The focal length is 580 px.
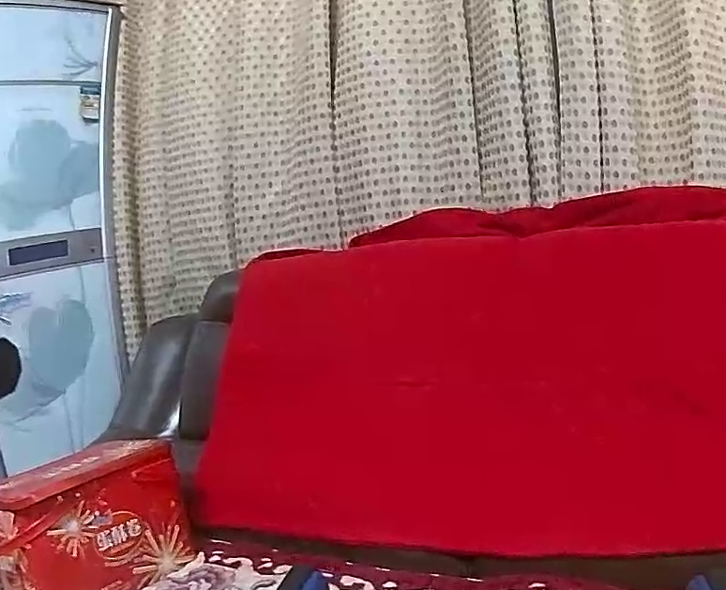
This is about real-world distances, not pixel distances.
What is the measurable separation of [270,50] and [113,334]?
0.855m

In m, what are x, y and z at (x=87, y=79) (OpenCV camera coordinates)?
(-0.817, -0.645, 1.456)

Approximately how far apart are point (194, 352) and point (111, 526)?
52.4cm

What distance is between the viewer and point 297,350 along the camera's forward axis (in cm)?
104.8

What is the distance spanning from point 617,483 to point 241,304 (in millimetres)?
809

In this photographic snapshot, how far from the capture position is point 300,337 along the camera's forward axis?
41.71 inches

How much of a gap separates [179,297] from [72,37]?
0.851 metres

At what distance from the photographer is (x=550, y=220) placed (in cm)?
101.5

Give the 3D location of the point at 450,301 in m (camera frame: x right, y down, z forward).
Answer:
(0.146, 0.011, 0.957)

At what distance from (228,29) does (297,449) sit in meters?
1.103

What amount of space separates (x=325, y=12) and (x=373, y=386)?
2.971 feet

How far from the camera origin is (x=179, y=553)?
2.782ft

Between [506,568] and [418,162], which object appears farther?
[418,162]

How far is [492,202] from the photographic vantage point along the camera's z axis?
1139 mm

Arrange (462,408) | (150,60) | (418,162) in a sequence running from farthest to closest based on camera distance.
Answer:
(150,60) → (418,162) → (462,408)

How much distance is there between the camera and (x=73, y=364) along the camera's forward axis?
1.431 metres

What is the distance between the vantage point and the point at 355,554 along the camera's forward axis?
817 mm

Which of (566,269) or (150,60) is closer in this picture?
(566,269)

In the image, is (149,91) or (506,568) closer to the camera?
(506,568)

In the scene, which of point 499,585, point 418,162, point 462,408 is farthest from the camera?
point 418,162

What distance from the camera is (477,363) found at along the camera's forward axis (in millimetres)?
881

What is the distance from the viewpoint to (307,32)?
4.242 ft

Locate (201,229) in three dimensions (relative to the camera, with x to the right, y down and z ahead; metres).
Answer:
(-0.427, -0.181, 1.471)
